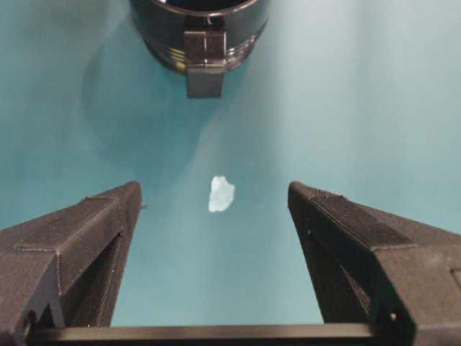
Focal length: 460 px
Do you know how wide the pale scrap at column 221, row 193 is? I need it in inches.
About 0.5 inches, judging by the image.
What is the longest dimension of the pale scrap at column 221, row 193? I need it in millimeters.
19 millimeters, roughly.
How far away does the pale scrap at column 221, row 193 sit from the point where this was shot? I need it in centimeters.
That's 23.0 centimeters.
